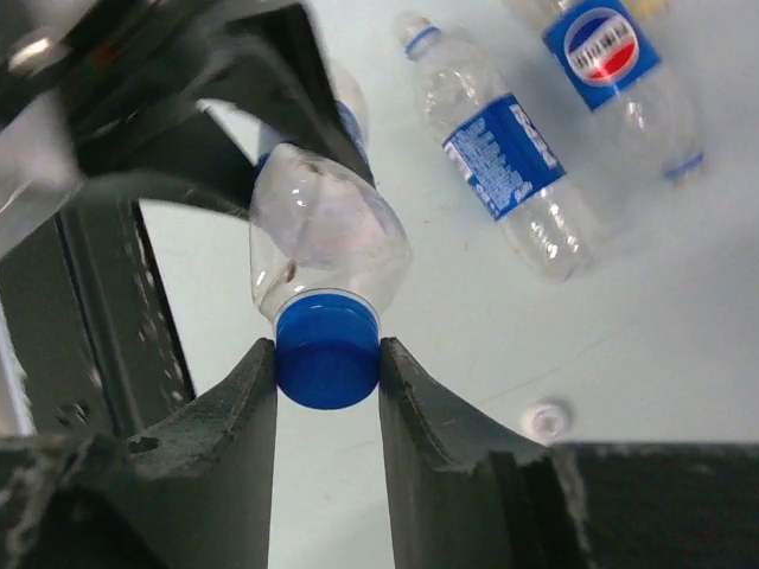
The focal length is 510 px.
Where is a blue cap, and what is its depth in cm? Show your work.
Position in the image: (325, 328)
Edges: (328, 293), (328, 409)
Size in the image = 409 - 293 = 116 px
Physical size: about 3.2 cm
Depth = focal length * physical size / size in the image = 510 * 3.2 / 116 = 14.1 cm
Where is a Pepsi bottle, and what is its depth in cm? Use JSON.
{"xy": [636, 97], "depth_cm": 39.1}
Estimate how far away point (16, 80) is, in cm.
8.4
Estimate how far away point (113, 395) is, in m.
0.394
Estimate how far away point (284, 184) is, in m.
0.177
